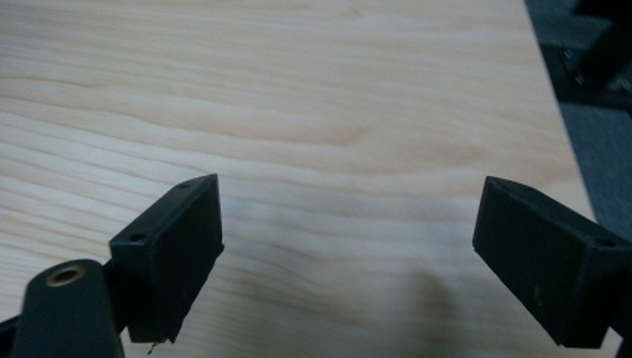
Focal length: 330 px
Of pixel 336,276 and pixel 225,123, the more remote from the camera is pixel 225,123.
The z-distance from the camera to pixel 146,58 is 17.3 cm.
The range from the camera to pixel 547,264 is 7.0 cm.
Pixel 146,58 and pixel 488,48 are 19.1 cm apart.
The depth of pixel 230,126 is 14.8 cm.
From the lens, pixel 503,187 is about 8.5 cm away.
